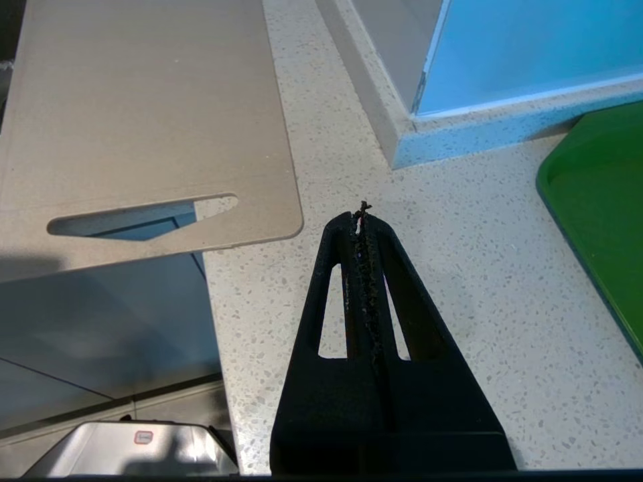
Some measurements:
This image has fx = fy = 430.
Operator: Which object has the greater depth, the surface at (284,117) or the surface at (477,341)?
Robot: the surface at (284,117)
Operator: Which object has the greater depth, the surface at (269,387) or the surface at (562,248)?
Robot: the surface at (562,248)
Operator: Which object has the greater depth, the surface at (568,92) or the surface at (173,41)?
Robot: the surface at (173,41)
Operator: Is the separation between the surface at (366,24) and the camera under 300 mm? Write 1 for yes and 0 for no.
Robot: 0
